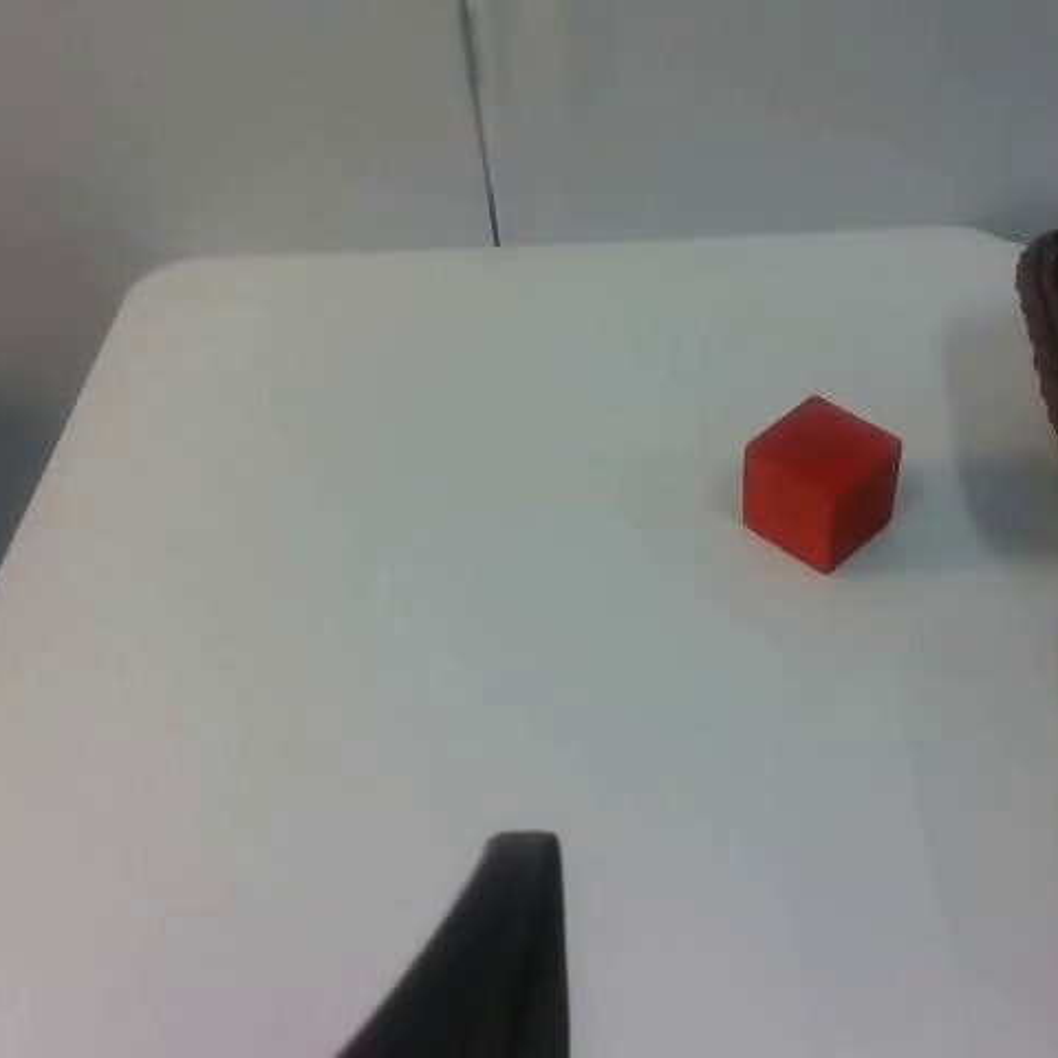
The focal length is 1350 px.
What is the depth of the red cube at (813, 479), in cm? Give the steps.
True size ≈ 7.4 cm
Edges: (748, 443), (889, 521)
Size in the image = √((889 − 748)² + (521 − 443)²) = 161 px
Depth = focal length × true size ÷ size in the image = 1350 × 7.4 ÷ 161 = 62.0 cm
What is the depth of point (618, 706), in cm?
54.6
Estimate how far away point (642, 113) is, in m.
0.74
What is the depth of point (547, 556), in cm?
61.0
